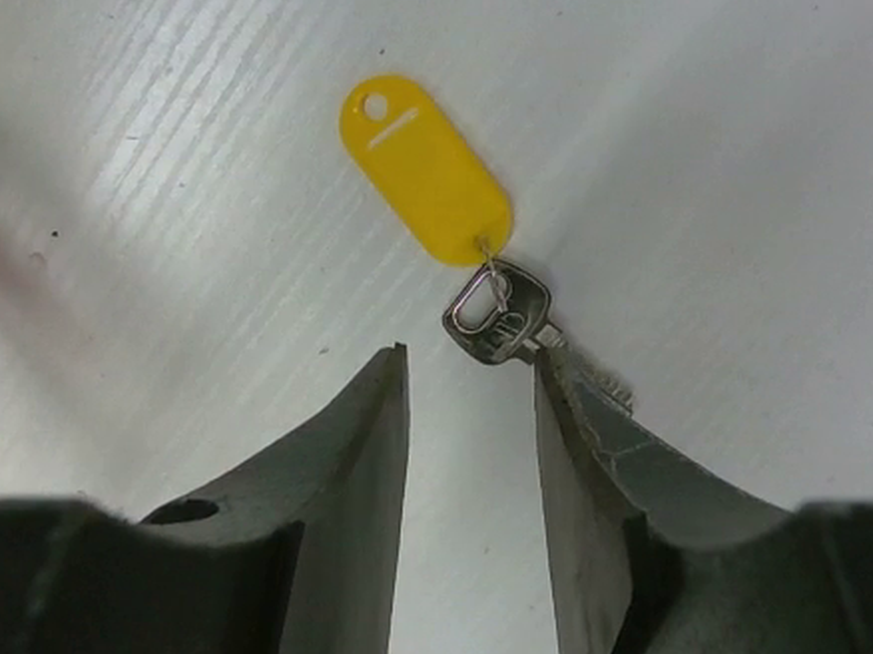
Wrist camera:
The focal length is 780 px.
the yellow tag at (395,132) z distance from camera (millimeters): 175
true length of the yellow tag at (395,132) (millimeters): 48
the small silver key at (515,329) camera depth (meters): 0.184
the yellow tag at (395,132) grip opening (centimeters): 2.2
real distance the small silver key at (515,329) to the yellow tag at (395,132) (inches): 2.1
